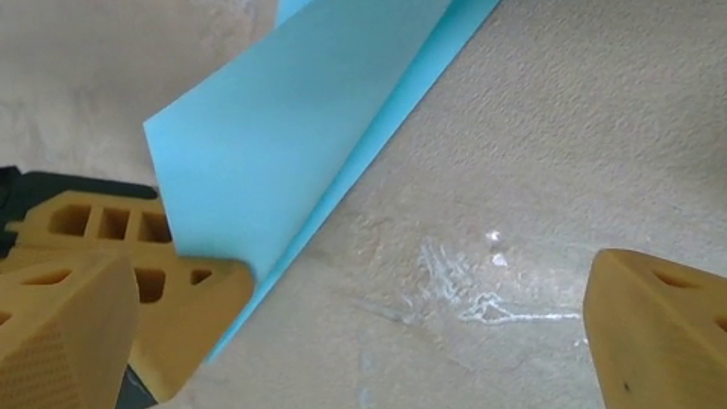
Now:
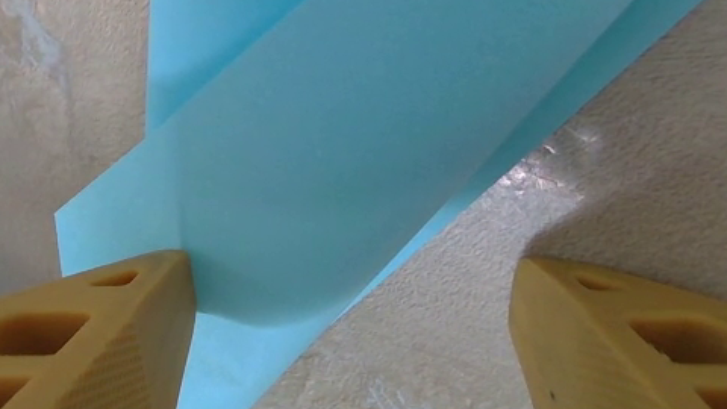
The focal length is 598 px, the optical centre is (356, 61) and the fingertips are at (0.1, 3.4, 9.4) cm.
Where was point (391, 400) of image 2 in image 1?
[436, 255]
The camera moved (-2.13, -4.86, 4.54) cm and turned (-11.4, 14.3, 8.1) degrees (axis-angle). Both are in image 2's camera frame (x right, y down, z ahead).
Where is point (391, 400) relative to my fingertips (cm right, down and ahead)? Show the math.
Same point in image 1: (436, 255)
Lens distortion: small
With the camera's turn undone = (436, 255) rotated by (11.4, -14.3, -8.1) degrees = (303, 127)
Parallax in y = 127 - 400 = -273 px
Pixels from centre = 127 - 61 = 66 px
Depth = (focal length · move down - pixels from centre · move ahead) / parallax = (598 · (-4.86) - 66 · 4.54) / (-273) = (-2906.28 - 299.64) / (-273) = -3205.92 / (-273) = 11.7 cm
Right of the camera = (x - centre x) · depth / focal length = (391 - 356) · 11.7 / 598 = 0.7 cm
Down from the camera = (y - centre y) · depth / focal length = (400 - 61) · 11.7 / 598 = 6.6 cm
From the fingertips = (right, down, depth) - fingertips = (0.7, 6.6, 11.7) - (0.1, 3.4, 9.4) = (0.6, 3.2, 2.3) cm
Would closing now pinch that exact spot? no
